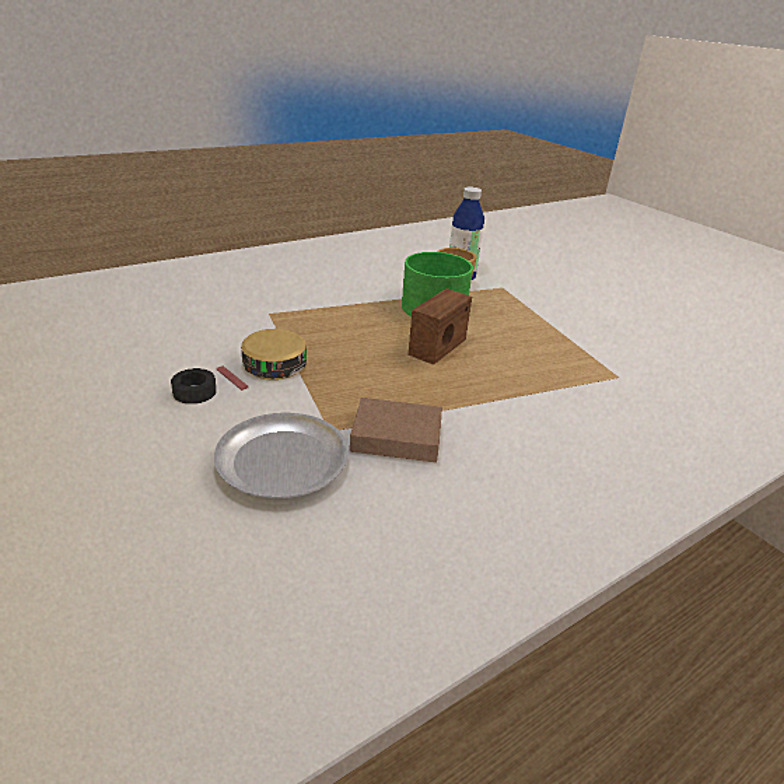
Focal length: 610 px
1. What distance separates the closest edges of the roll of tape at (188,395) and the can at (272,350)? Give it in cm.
4.7
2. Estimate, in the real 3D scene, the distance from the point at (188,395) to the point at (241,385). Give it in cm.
6.9
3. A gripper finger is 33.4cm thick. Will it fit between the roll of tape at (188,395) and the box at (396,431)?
no
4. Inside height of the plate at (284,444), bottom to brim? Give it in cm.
1.2
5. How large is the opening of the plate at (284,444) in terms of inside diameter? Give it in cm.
13.3
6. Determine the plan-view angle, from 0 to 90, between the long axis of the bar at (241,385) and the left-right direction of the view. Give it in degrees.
47
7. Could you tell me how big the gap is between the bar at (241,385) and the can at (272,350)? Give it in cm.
1.6
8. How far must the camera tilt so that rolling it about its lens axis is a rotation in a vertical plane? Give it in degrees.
33
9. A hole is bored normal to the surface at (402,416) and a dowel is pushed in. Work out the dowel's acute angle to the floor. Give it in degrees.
90
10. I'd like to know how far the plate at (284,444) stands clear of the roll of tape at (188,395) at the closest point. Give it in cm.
8.3
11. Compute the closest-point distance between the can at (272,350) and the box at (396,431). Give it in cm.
11.6
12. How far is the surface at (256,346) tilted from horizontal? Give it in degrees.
1
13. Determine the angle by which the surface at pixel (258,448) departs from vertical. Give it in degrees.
90
